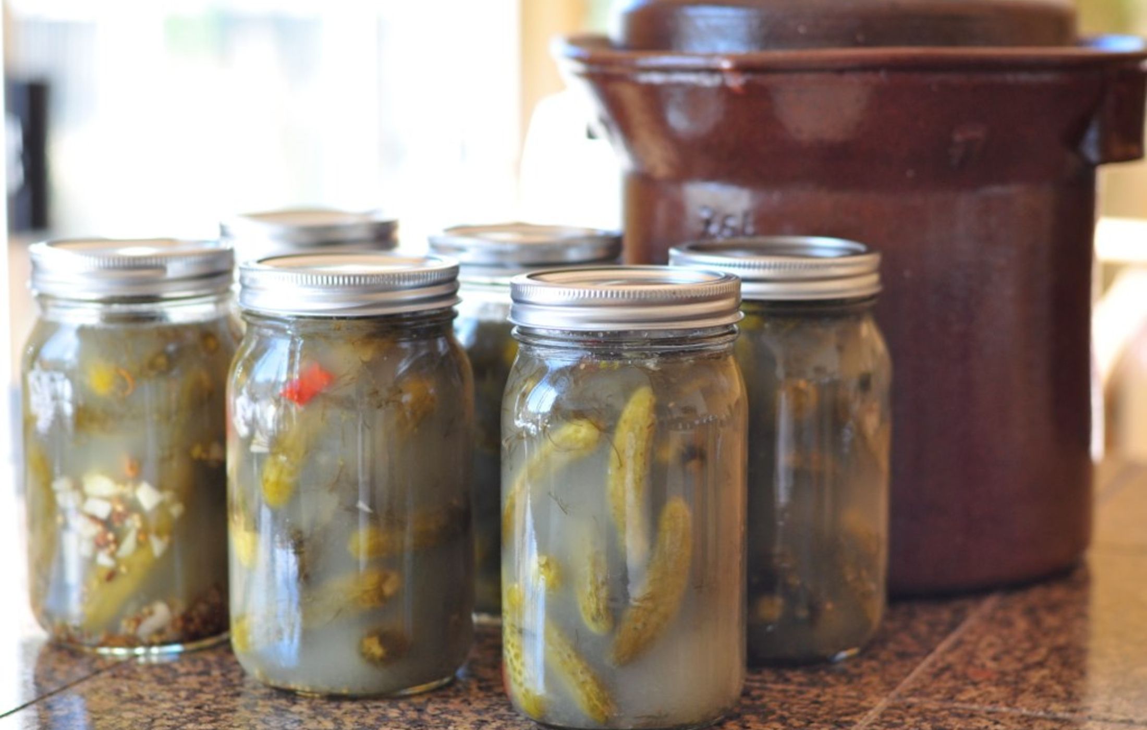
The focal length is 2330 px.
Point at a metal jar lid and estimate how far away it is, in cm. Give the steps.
Location: (624, 299)
Edges: (514, 299), (739, 299)
Span in the image = 739 - 514 = 225 px
Actual span ≈ 8.7 cm
Distance = focal length × actual span / span in the image = 2330 × 8.7 / 225 = 90.1 cm
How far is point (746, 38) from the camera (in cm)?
108.7
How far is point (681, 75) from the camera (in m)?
1.069
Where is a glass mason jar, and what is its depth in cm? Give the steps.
Location: (351, 476)
Edges: (348, 253), (354, 693)
Span in the image = √((354 - 348)² + (693 - 253)²) = 440 px
Actual span ≈ 18.0 cm
Distance = focal length × actual span / span in the image = 2330 × 18.0 / 440 = 95.3 cm
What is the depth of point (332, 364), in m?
0.937
